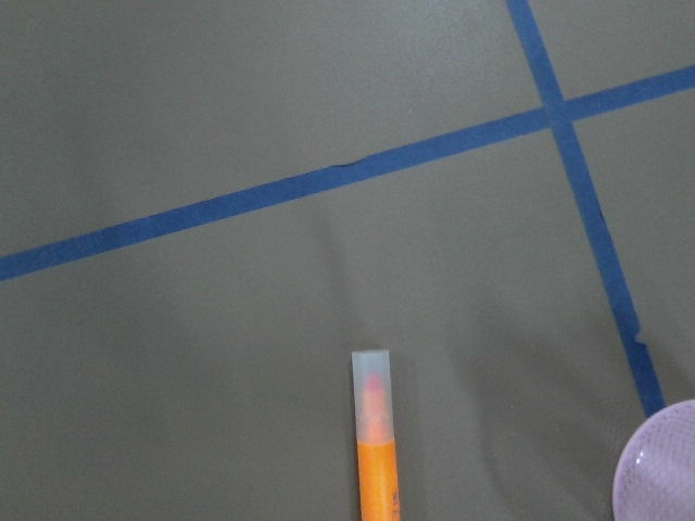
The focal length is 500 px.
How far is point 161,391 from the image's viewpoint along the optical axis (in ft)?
0.588

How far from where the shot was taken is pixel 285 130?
0.187 m

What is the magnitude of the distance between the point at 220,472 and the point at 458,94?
16.2 cm

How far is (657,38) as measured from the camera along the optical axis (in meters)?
0.192

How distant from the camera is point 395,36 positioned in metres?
0.191

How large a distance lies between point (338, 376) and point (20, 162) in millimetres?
141

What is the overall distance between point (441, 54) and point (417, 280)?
3.39 inches

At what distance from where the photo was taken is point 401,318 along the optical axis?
0.183 meters

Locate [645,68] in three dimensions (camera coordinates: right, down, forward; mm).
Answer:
(113, -74, 191)

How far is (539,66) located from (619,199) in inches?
2.30

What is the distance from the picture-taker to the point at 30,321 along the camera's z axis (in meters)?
0.181

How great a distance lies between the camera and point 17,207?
184 mm

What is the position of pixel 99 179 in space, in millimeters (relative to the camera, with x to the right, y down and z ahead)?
(-91, -31, 185)

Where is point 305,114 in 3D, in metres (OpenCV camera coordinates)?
(-0.016, -0.055, 0.188)

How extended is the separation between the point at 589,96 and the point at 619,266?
0.214 feet

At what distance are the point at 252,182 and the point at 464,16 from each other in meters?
0.103

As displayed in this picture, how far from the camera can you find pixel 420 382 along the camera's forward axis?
0.595 feet

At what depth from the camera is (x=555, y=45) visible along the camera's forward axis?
0.192m
